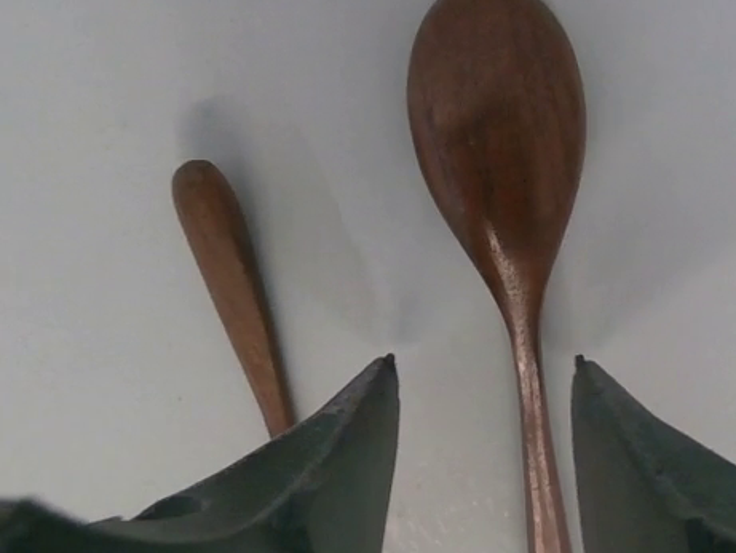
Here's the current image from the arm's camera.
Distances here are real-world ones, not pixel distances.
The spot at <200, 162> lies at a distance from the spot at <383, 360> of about 5.5 cm.
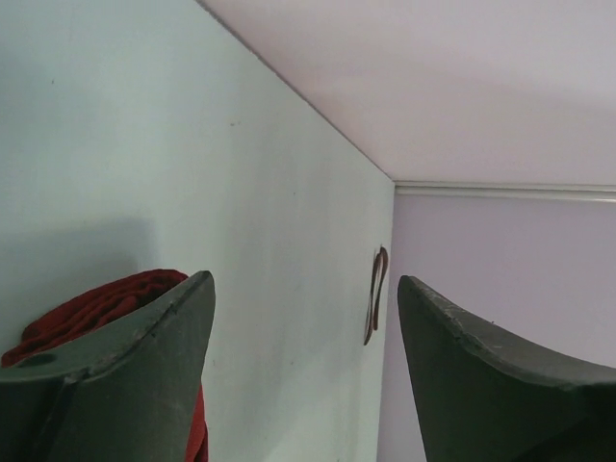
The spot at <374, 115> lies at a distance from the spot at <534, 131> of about 19.3 cm.
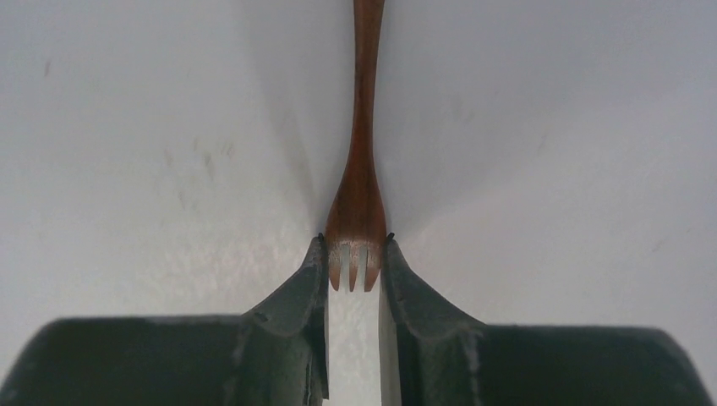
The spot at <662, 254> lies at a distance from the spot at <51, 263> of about 26.7 cm.
